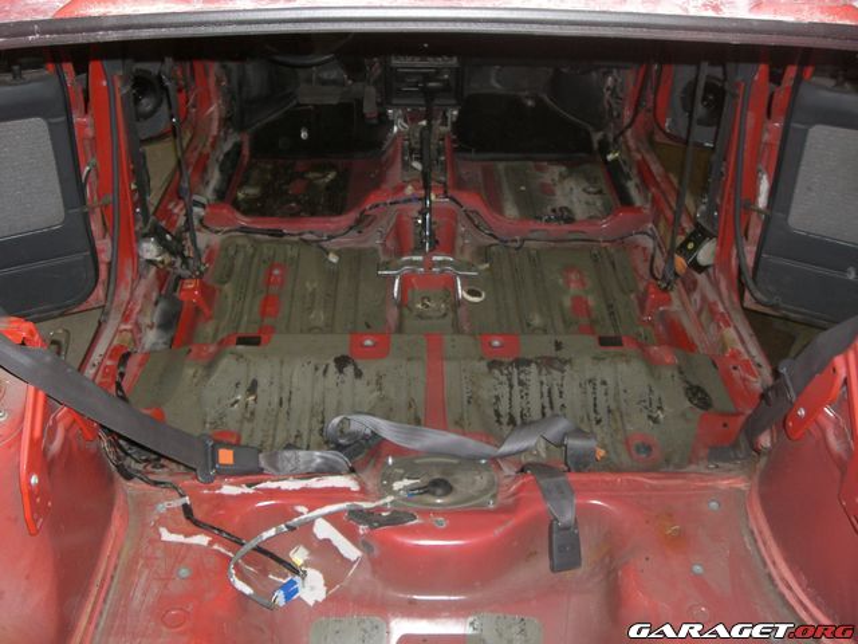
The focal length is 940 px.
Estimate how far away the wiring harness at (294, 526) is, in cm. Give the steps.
Edges: (269, 608), (390, 496)
Real size ≈ 24.4 cm
Apparent size = sqrt((390 - 269)^2 + (608 - 496)^2) = 165 px
Distance from the camera = focal length * real size / apparent size = 940 * 24.4 / 165 = 139.0 cm
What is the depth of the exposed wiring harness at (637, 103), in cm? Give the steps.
Edges: (653, 63), (618, 143)
Real size ≈ 26.2 cm
Apparent size = sqrt((653 - 618)^2 + (143 - 63)^2) = 87 px
Distance from the camera = focal length * real size / apparent size = 940 * 26.2 / 87 = 283.1 cm
